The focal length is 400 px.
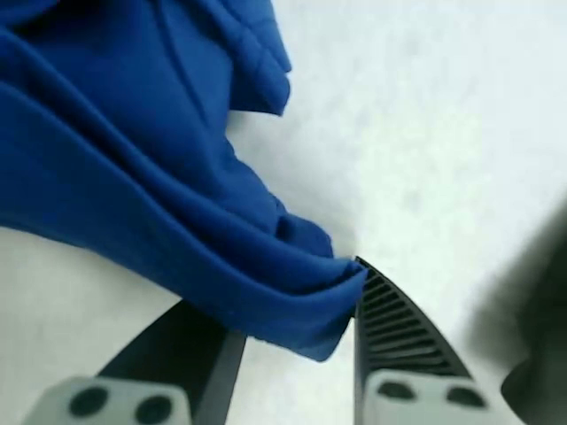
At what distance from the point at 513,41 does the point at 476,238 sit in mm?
58

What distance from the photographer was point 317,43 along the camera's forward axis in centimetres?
11.0

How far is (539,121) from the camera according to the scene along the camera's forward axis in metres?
0.118

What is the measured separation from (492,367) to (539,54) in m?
0.097

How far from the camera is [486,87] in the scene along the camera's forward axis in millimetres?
115

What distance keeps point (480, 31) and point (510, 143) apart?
3.3 centimetres

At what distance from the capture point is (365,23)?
0.110 metres

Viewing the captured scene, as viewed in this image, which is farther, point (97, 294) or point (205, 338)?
point (97, 294)

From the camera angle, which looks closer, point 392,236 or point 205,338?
point 205,338

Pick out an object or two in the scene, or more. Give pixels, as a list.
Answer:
- blue shirt (116,177)

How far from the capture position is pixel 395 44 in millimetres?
111

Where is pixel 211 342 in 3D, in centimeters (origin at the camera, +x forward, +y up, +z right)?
(9.1, -3.1, -1.5)

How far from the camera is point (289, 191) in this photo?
116mm

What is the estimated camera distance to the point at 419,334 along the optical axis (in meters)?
0.091

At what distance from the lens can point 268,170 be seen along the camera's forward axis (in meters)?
0.115

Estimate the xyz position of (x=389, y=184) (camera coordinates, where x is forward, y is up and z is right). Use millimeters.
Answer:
(117, 6, 32)
